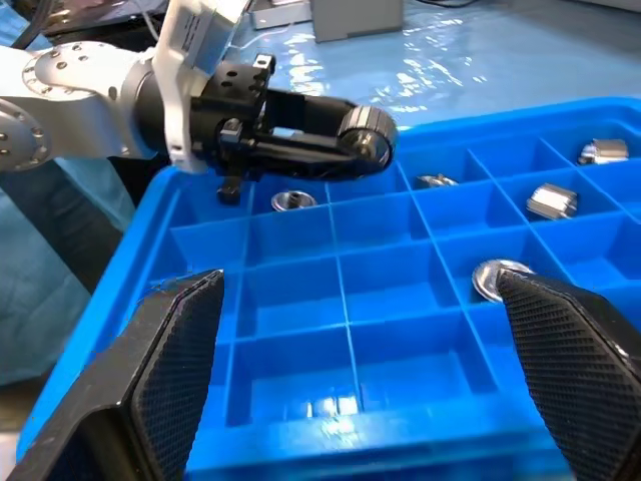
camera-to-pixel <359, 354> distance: 19.4 cm
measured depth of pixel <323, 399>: 19.0 cm
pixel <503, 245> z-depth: 22.3 cm
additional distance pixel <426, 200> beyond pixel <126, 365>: 19.8 cm
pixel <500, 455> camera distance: 12.9 cm
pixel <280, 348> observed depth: 19.0 cm
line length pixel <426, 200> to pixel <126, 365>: 22.8 cm
